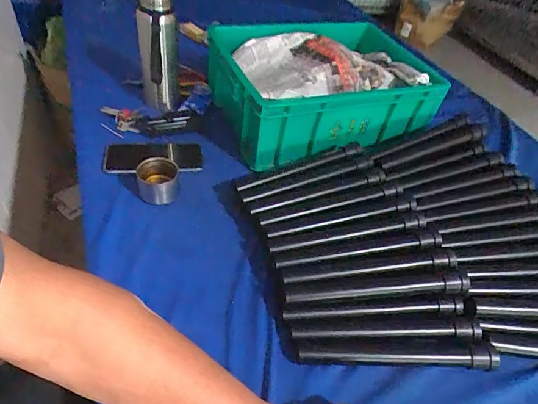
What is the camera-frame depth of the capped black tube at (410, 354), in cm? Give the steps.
Edges: (297, 345), (498, 354)
Actual size across the view ~ 24.8 cm
Apparent size = sqrt((498 - 297)**2 + (354 - 345)**2) = 201 px
Focal length ~ 380 px
Distance from the camera = focal length * actual size / apparent size = 380 * 24.8 / 201 = 46.9 cm
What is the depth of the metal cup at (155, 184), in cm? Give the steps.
Edges: (157, 157), (157, 205)
Actual size across the view ~ 7.7 cm
Apparent size = 205 - 157 = 48 px
Distance from the camera = focal length * actual size / apparent size = 380 * 7.7 / 48 = 61.0 cm
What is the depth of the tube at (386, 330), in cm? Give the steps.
Edges: (291, 330), (481, 329)
Actual size across the view ~ 23.7 cm
Apparent size = sqrt((481 - 291)**2 + (330 - 329)**2) = 190 px
Distance from the camera = focal length * actual size / apparent size = 380 * 23.7 / 190 = 47.4 cm
